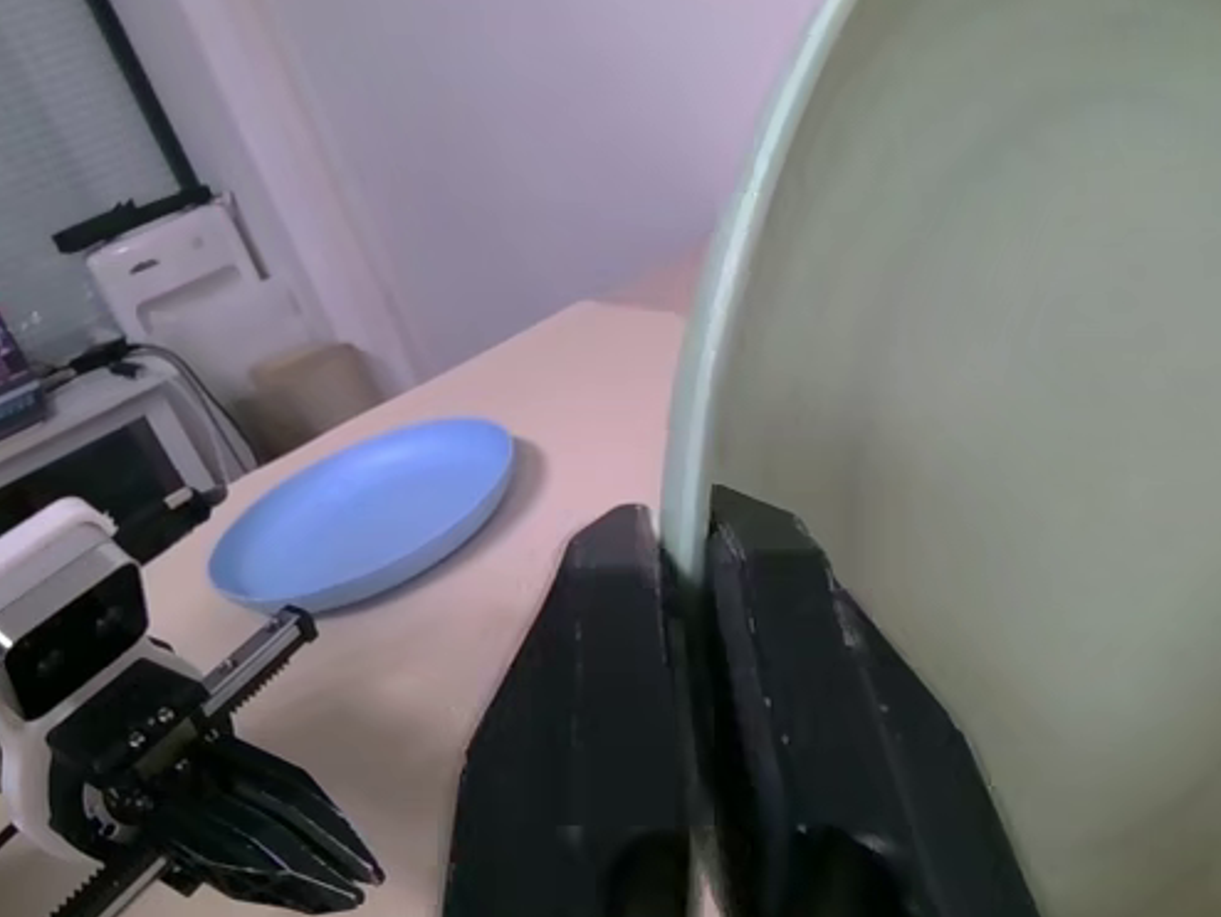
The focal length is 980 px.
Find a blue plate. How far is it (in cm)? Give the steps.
Position in the image: (433, 488)
Opposite edges: (220, 592), (512, 446)
Size in the image = √((512 - 220)² + (592 - 446)²) = 326 px
Actual size ≈ 19.1 cm
Distance = focal length × actual size / size in the image = 980 × 19.1 / 326 = 57.4 cm
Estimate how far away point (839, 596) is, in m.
0.072
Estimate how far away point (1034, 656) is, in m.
0.132
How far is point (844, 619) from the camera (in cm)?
7.0
